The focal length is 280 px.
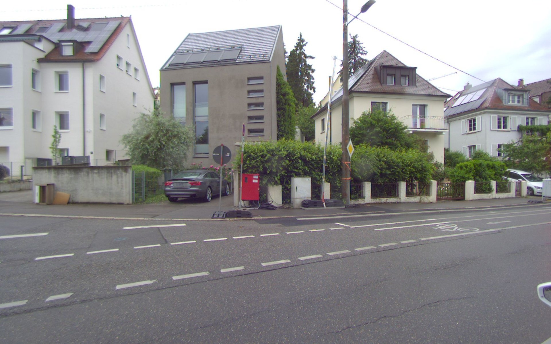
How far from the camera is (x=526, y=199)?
1656 cm

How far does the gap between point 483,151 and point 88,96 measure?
119 feet

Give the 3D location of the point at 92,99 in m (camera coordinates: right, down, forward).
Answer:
(-14.37, -5.57, 21.98)

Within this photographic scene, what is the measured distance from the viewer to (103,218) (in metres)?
8.06

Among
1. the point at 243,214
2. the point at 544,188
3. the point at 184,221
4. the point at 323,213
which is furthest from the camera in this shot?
the point at 544,188

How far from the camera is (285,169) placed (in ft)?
38.4

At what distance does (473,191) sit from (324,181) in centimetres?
1156

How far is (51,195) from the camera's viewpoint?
1168 centimetres

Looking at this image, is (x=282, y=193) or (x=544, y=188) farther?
(x=544, y=188)

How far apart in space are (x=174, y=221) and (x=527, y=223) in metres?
10.6

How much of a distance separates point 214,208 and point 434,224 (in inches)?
282

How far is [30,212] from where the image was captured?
8.47 meters

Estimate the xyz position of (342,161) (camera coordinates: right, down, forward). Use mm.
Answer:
(2874, -535, 12482)

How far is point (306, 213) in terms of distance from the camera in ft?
31.4

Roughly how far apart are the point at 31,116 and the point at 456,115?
42498mm

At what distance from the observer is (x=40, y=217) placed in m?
7.89

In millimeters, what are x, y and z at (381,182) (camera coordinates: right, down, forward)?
(5399, 410, 14659)

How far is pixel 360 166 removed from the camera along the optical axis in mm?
13633

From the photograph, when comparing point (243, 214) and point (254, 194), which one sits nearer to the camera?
point (243, 214)

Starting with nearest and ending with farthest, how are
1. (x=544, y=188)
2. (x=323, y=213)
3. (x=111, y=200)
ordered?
(x=323, y=213) → (x=111, y=200) → (x=544, y=188)

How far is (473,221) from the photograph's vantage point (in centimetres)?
898

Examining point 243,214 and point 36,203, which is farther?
point 36,203

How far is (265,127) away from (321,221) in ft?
36.0
